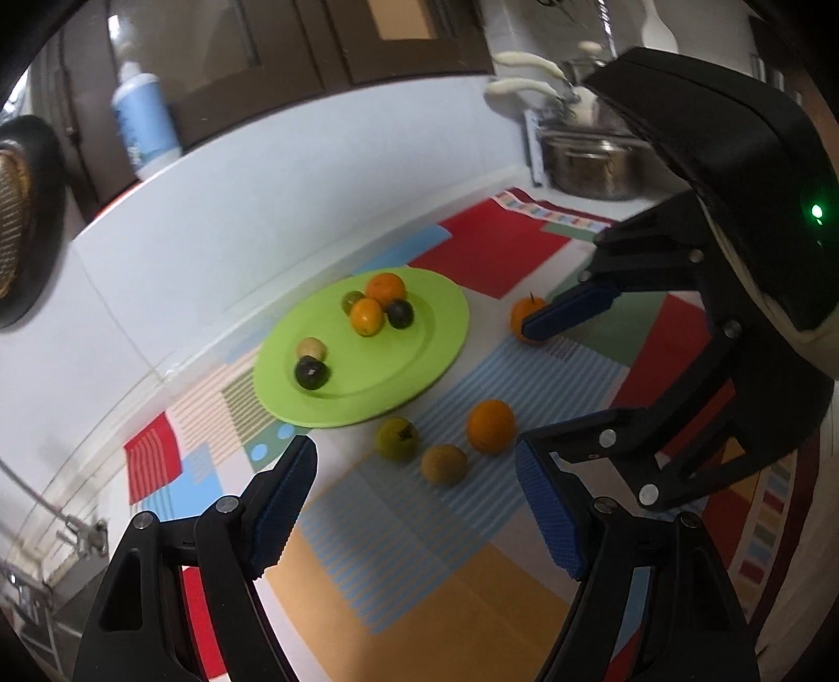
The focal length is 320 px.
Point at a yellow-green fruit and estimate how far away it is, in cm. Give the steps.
Position in the image: (444, 465)
Opposite edges: (420, 465), (468, 465)
Size in pixels = 468 − 420 = 48 px
Actual size ≈ 2.8 cm
Distance from the camera = focal length × actual size ÷ size in pixels = 320 × 2.8 ÷ 48 = 18.7 cm
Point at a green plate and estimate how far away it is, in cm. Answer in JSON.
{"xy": [377, 372], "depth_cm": 27.4}
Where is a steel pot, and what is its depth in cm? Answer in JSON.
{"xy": [592, 169], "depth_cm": 42.6}
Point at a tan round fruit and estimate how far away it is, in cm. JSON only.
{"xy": [313, 347], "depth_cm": 29.1}
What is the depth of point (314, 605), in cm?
14.5
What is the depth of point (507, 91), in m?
0.387
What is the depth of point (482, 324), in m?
0.292
